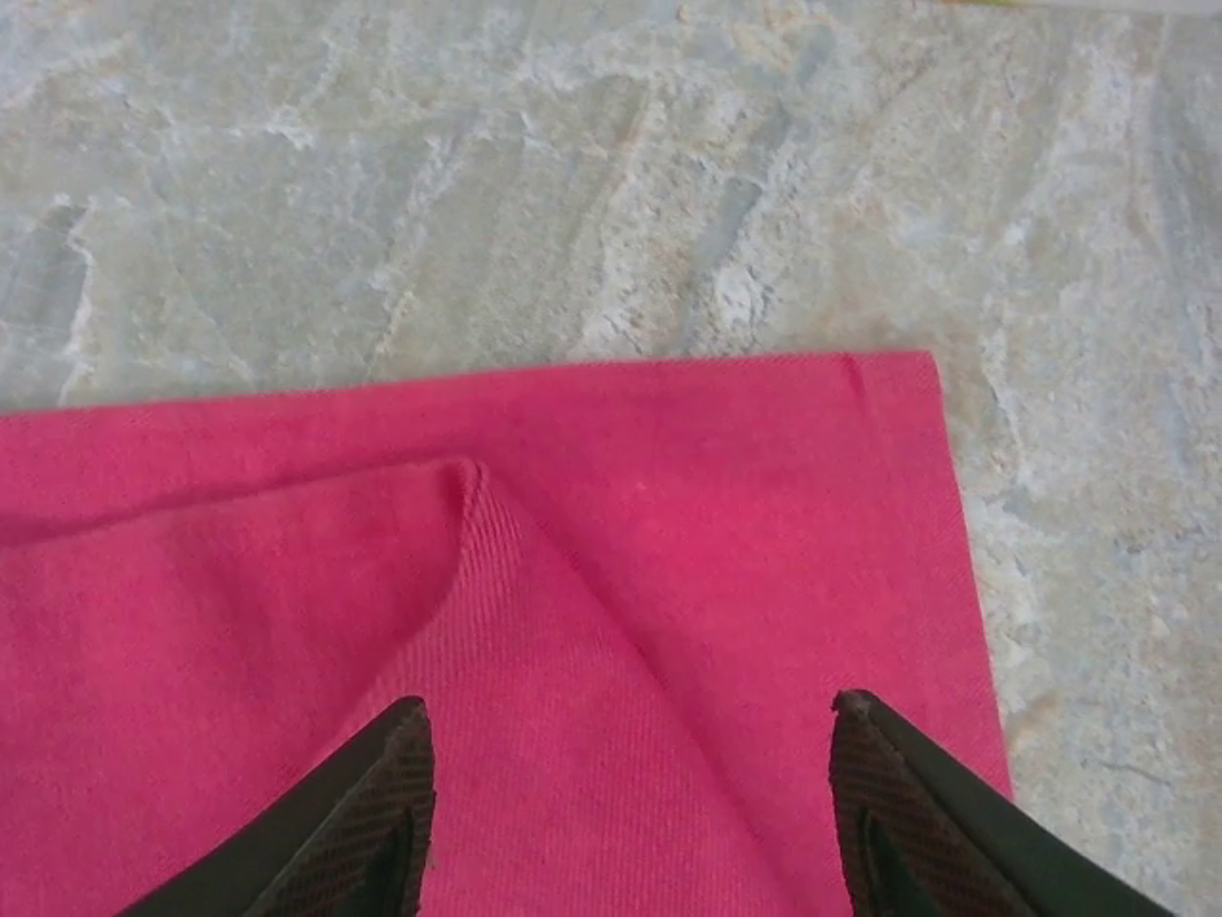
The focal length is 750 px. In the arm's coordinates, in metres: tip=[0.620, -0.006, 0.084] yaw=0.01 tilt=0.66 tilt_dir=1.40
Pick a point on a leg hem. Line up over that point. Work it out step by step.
Leg hem: at (898, 365)
Spot straight below the gripper: (593, 692)
Offset right in the picture ≈ 0.079 m
Offset up in the picture ≈ 0.076 m
Picture right, in the arm's axes = (cos(yaw), sin(yaw)) = (cos(0.01), sin(0.01)) = (1.000, 0.010)
Picture up, in the arm's axes = (-sin(yaw), cos(yaw)) = (-0.010, 1.000)
Move = offset right * picture right + offset up * picture up = 0.079 * (1.000, 0.010) + 0.076 * (-0.010, 1.000) = (0.078, 0.077) m
Target = tip + move = (0.620, -0.006) + (0.078, 0.077) = (0.698, 0.071) m
Distance to move = sqrt(0.078^2 + 0.077^2) = 0.110 m
Lined up already (within 0.02 m)? 0.110 >= 0.02, so no
